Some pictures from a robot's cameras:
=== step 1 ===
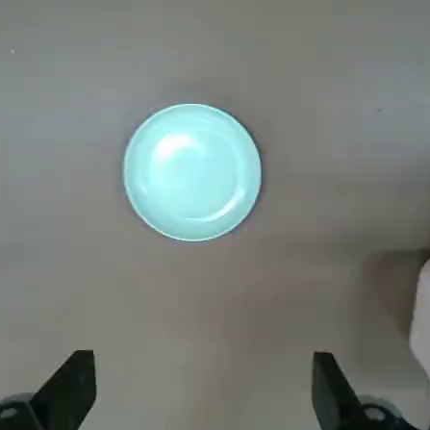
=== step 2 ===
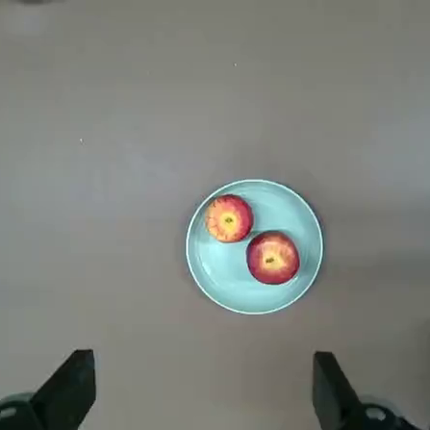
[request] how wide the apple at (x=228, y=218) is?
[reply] Around 2.5 inches across.
